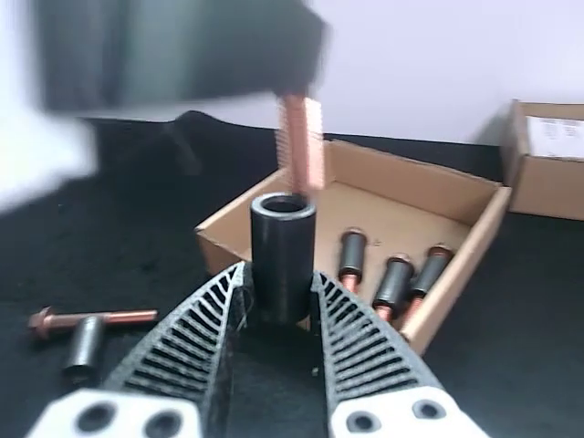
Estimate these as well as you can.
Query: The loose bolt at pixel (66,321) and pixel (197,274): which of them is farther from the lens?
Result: Pixel (197,274)
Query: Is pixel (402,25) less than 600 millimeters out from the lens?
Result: Yep
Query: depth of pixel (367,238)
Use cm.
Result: Approx. 30.2 centimeters
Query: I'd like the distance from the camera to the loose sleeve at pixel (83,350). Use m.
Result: Approx. 0.238 meters
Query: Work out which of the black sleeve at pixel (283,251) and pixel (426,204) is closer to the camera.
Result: The black sleeve at pixel (283,251)
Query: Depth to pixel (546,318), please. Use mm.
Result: Approx. 247 millimeters
